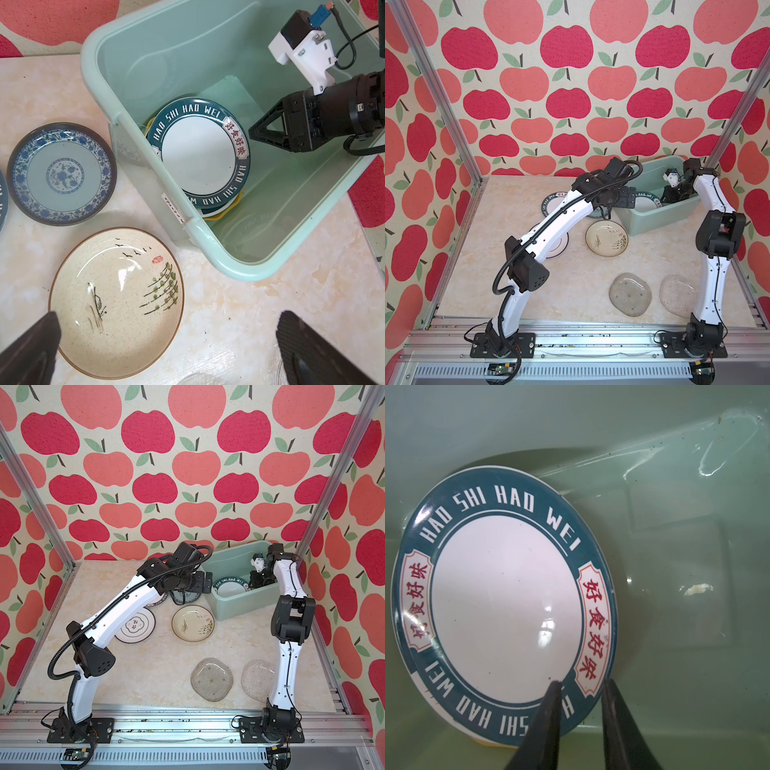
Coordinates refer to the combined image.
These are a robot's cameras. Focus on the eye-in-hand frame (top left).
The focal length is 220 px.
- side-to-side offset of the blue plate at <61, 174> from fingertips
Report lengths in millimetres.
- Roughly 164 millimetres left for the blue plate at <61, 174>.
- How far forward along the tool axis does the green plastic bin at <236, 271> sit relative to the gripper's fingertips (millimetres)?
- It's 74 millimetres.
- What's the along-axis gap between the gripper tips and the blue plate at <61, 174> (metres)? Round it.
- 0.26 metres in the pointing direction.
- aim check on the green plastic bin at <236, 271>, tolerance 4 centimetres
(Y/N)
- N
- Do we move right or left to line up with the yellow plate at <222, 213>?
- From what I can see, right.
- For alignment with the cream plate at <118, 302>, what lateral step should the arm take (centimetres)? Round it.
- 7 centimetres left, more or less.
